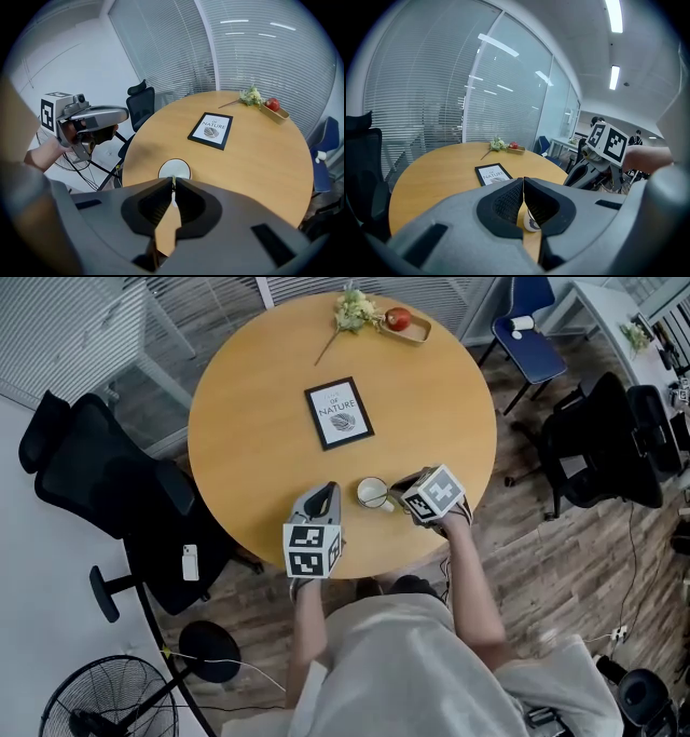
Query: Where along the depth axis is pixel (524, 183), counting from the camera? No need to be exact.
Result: 97 millimetres
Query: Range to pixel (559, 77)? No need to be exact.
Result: 1368 millimetres
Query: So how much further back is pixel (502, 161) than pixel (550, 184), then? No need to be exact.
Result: 447 millimetres
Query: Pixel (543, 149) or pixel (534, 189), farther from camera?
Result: pixel (543, 149)
